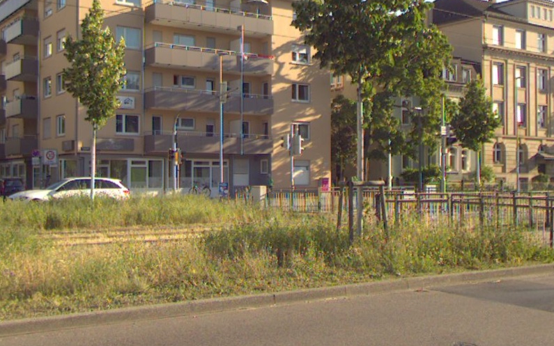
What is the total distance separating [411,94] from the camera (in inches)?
2396

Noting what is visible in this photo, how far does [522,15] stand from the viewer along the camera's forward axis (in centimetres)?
7098

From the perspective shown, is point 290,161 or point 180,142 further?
point 290,161

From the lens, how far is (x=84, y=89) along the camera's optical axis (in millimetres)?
20518

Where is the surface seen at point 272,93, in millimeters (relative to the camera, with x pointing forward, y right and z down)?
(49752, -410, -5555)

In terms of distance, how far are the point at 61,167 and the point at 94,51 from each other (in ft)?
83.9

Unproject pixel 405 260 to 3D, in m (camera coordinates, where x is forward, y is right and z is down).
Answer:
(9.77, 1.78, 1.17)

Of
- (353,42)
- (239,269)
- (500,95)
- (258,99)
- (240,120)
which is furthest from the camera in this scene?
(500,95)

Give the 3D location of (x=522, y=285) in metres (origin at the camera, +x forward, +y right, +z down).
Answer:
(8.70, 2.99, 1.32)

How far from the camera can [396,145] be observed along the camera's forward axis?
52303mm

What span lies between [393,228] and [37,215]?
10682 mm

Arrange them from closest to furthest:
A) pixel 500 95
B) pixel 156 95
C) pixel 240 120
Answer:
pixel 156 95, pixel 240 120, pixel 500 95

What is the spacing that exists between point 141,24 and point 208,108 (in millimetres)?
7351

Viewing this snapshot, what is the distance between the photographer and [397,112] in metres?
59.8

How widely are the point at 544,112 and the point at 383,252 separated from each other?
68.2 metres

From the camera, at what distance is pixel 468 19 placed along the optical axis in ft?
220

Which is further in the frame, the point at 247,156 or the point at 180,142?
the point at 247,156

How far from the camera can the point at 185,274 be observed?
7.83 meters

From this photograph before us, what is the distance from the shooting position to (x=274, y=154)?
164ft

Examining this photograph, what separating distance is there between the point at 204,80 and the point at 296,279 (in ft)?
146

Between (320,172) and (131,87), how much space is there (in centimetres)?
1588

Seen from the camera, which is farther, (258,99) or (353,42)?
(258,99)

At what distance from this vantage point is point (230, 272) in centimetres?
857
